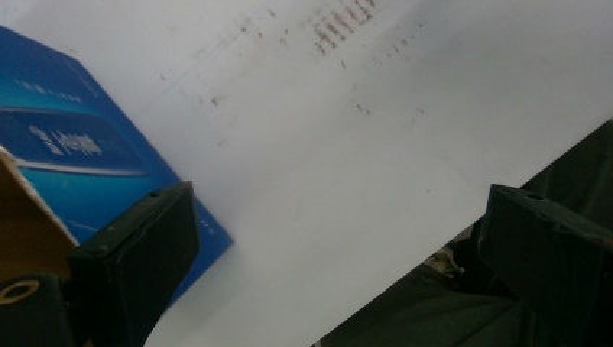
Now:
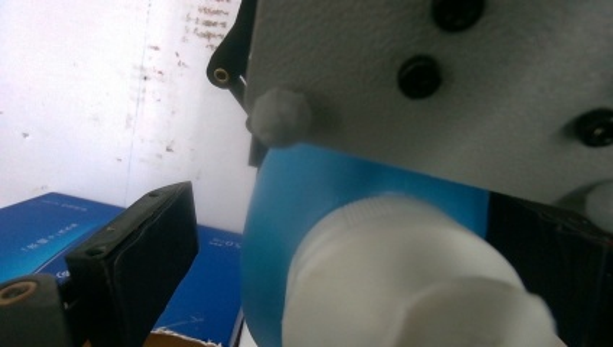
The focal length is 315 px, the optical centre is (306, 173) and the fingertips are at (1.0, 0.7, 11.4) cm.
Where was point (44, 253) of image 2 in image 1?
[35, 100]
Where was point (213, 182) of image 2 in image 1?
[229, 159]
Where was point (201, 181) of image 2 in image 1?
[221, 148]
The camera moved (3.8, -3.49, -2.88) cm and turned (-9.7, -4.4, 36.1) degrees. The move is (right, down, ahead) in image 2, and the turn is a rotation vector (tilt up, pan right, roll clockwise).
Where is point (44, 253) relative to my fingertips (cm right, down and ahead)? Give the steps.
In image 1: (35, 100)
Lens distortion: small
With the camera's turn undone = (35, 100) rotated by (9.7, 4.4, -36.1) degrees = (65, 213)
Disparity in y = 213 - 253 = -40 px
Pixels from centre = 213 - 173 = 40 px
Depth = (focal length · move down - pixels from centre · move ahead) / disparity = (315 · (-3.49) - 40 · (-2.88)) / (-40) = (-1099.35 - (-115.2)) / (-40) = -984.15 / (-40) = 24.6 cm
Right of the camera ≈ -20.8 cm
Down from the camera ≈ 6.3 cm
From the fingertips = (right, down, depth) - fingertips = (-20.8, 6.3, 24.6) - (1.0, 0.7, 11.4) = (-21.8, 5.6, 13.2) cm
Between the fingers? no
